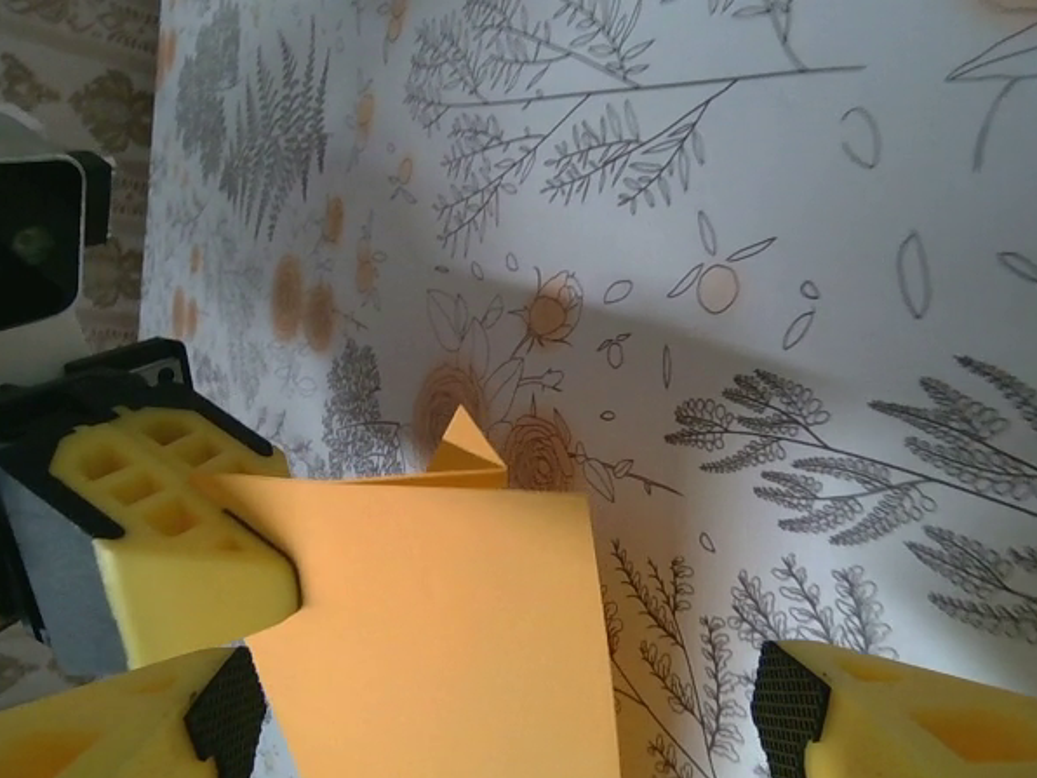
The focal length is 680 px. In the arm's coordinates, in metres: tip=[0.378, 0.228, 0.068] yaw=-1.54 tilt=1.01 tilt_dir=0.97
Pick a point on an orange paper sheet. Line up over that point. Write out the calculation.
Orange paper sheet: pixel (435, 679)
Spot straight below the gripper: (737, 619)
Gap right in the picture ≈ -0.046 m
Gap up in the picture ≈ -0.014 m
Picture right, in the arm's axes = (cos(yaw), sin(yaw)) = (cos(-1.54), sin(-1.54)) = (0.031, -1.000)
Picture up, in the arm's axes = (-sin(yaw), cos(yaw)) = (1.000, 0.031)
Move = gap right * picture right + gap up * picture up = -0.046 * (0.031, -1.000) + (-0.014) * (1.000, 0.031) = (-0.015, 0.046) m
Target = tip + move = (0.378, 0.228) + (-0.015, 0.046) = (0.363, 0.274) m
Distance to move = sqrt((-0.015)^2 + 0.046^2) = 0.048 m
Lined up before the move (within 0.02 m)? 0.048 >= 0.02, so no
